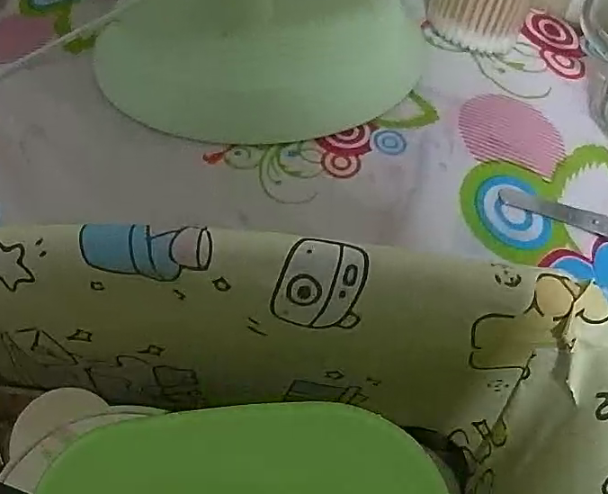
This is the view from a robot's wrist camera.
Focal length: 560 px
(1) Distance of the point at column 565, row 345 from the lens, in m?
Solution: The depth is 0.10 m.
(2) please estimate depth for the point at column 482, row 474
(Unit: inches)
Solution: Roughly 5 in.
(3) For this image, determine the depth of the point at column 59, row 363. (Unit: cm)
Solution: Roughly 14 cm.
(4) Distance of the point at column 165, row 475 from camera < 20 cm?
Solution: Yes
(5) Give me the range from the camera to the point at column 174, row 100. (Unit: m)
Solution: I'd say 0.25 m.
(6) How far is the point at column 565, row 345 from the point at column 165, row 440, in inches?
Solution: About 3 in, straight-line.
